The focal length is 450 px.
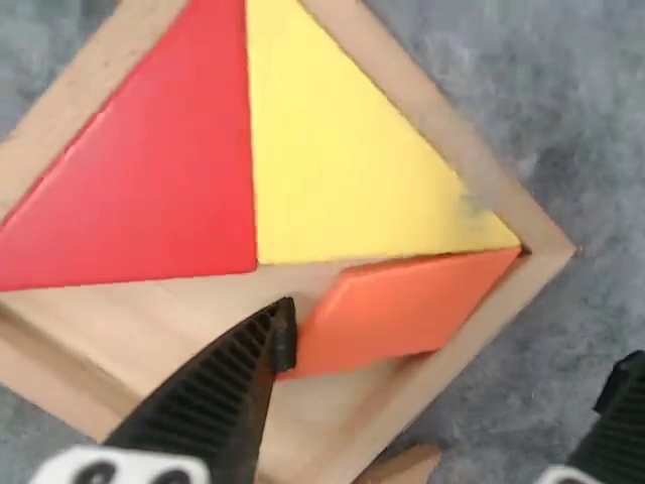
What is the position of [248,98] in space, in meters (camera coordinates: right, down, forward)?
(-0.020, -0.035, 0.112)

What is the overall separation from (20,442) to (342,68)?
134mm

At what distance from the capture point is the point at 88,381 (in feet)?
0.405

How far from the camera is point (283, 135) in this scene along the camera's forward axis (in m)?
0.116

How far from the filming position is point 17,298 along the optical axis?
120mm

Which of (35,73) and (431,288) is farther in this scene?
(431,288)

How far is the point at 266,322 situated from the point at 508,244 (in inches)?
2.90

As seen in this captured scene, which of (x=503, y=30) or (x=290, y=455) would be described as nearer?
(x=503, y=30)

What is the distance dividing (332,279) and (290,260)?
0.015 metres

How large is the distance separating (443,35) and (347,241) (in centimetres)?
5.9

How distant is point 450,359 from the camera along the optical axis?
140 mm

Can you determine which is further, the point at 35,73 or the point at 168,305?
the point at 168,305

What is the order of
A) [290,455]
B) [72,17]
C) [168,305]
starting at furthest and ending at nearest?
[290,455] > [168,305] > [72,17]

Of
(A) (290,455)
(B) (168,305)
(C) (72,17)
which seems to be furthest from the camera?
(A) (290,455)

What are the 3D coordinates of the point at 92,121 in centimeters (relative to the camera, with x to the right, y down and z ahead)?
(-5.6, -2.8, 10.6)

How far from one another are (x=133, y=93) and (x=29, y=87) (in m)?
0.025

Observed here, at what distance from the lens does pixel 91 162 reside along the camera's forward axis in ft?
0.358

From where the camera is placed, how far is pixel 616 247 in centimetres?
14.0

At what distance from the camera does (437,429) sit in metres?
0.146

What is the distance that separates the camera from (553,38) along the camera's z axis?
12.3 centimetres

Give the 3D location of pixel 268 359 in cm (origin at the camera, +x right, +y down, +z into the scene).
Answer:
(-1.5, 2.8, 11.1)

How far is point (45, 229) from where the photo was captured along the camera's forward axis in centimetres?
11.1
